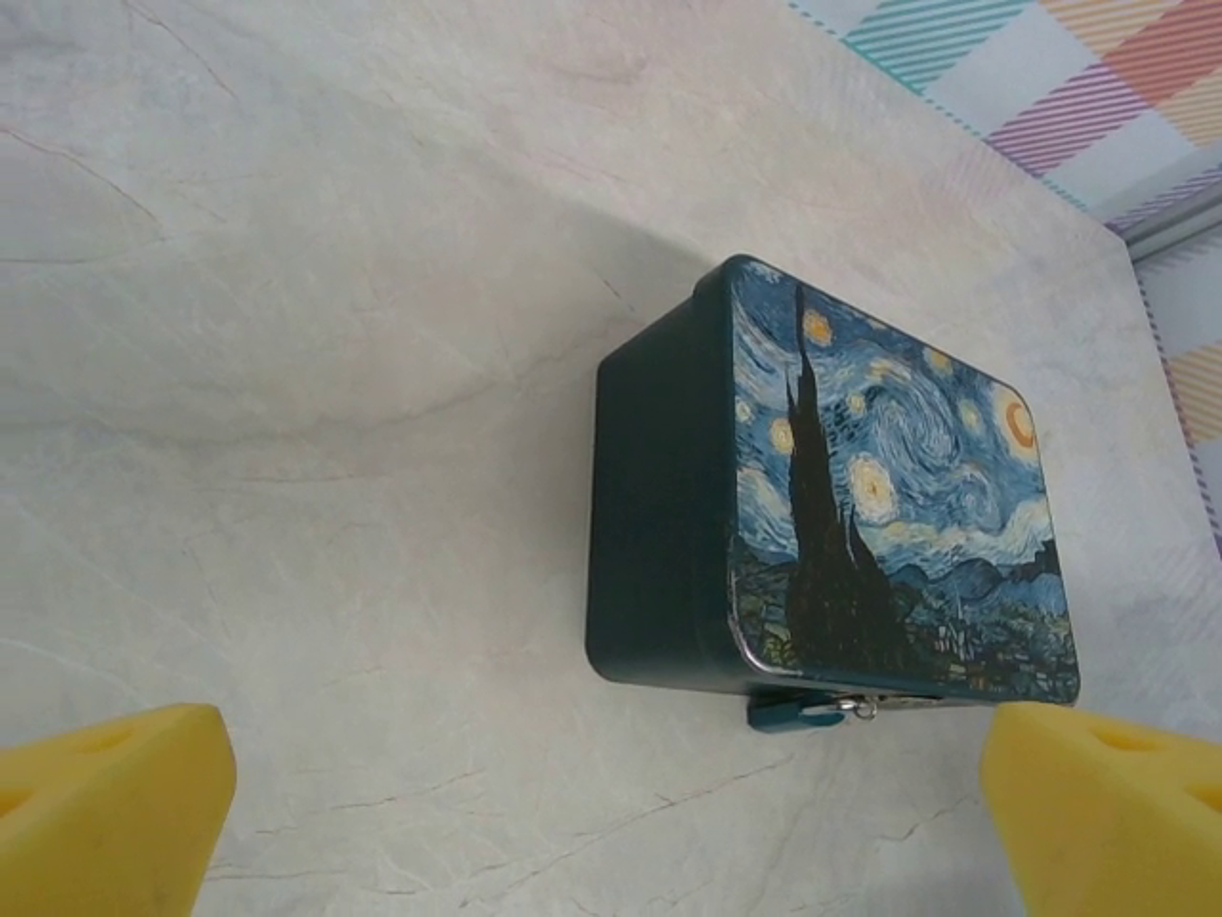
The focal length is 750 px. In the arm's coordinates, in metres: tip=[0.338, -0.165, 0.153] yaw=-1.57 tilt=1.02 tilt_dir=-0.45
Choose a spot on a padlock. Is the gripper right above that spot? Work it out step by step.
Padlock: at (812, 713)
Where the gripper would land: (308, 770)
Error right in the image ≈ 0.157 m
Error up in the image ≈ 0.019 m
Image right, in the arm's axes = (cos(yaw), sin(yaw)) = (cos(-1.57), sin(-1.57)) = (0.001, -1.000)
Image up, in the arm's axes = (-sin(yaw), cos(yaw)) = (1.000, 0.001)
Move = error right × image right + error up × image up = 0.157 × (0.001, -1.000) + 0.019 × (1.000, 0.001) = (0.019, -0.157) m
Target = tip + move = (0.338, -0.165) + (0.019, -0.157) = (0.357, -0.322) m
Length of the move = √(0.019² + (-0.157)²) = 0.158 m
Lined up (within 0.02 m)? 0.158 ≥ 0.02, so no
